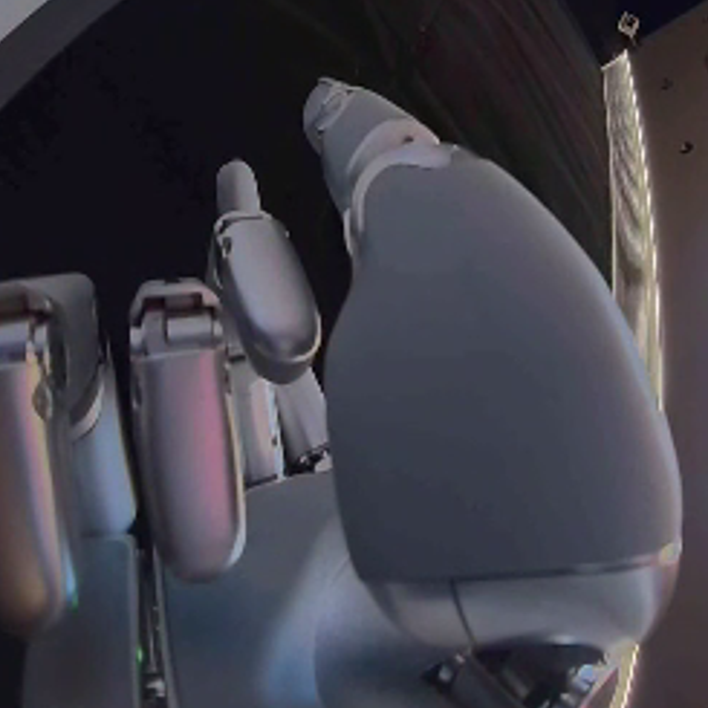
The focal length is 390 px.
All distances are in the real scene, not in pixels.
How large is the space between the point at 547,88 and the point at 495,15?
40.4 centimetres

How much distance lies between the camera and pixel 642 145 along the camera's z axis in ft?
5.699

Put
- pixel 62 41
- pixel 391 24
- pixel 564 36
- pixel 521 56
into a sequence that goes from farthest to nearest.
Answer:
pixel 564 36 > pixel 521 56 > pixel 391 24 > pixel 62 41

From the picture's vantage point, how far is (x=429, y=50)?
0.914 meters

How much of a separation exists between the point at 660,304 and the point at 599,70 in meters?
1.858

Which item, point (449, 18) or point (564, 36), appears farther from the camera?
point (564, 36)

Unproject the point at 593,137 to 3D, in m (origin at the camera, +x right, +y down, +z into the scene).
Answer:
(1.367, -0.908, 1.790)

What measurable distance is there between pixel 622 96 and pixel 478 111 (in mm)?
1881

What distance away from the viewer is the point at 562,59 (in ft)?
5.504

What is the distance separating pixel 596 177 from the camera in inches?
67.07

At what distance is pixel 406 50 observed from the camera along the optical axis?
84.7cm

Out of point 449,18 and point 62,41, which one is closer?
point 62,41

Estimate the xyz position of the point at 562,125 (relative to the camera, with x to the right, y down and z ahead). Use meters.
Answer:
(0.964, -0.789, 1.487)

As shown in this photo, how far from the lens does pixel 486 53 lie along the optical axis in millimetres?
1132

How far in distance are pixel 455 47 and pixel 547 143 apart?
0.590m

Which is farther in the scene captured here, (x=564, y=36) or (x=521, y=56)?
(x=564, y=36)

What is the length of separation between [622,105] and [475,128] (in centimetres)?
187.4

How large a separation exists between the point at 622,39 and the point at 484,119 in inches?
90.07

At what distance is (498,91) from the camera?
3.739 feet

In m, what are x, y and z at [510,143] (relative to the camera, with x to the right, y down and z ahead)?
(0.523, -0.539, 1.139)

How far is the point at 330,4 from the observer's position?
2.279 feet

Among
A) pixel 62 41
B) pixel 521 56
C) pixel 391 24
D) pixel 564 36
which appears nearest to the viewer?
pixel 62 41

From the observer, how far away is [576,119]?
1638 millimetres
